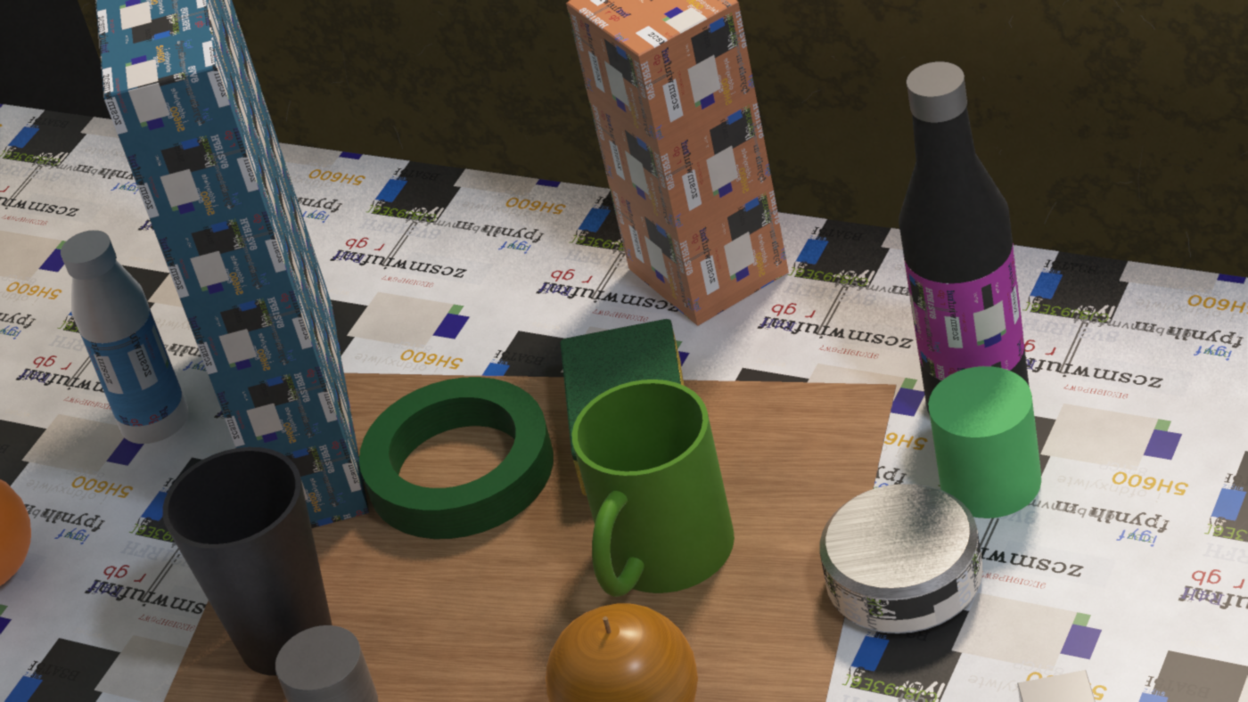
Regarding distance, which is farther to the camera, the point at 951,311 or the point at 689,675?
the point at 951,311

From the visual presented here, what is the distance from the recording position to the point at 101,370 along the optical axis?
1684 millimetres

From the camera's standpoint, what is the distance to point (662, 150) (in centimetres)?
161.9

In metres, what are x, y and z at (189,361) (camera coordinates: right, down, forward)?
(-0.275, 0.006, 1.771)

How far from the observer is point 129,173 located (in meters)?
1.937

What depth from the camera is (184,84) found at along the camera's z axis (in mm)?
1425

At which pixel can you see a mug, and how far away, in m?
[658, 506], 1.499 m

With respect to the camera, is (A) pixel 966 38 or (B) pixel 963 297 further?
(A) pixel 966 38

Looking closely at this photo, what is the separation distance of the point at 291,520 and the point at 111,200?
506mm

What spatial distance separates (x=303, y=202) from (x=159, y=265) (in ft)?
0.343

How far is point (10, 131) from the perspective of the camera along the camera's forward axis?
2.002m

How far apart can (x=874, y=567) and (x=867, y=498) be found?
0.053 metres

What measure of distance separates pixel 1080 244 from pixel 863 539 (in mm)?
474

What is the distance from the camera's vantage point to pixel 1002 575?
151.0 cm

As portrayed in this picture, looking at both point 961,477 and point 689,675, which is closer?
point 689,675

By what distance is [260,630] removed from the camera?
151.9 cm

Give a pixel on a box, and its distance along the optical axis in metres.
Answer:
[233,235], 1.490 metres

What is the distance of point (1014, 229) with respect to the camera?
1916 mm

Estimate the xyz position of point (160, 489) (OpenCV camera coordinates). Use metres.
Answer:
(-0.279, 0.083, 1.685)
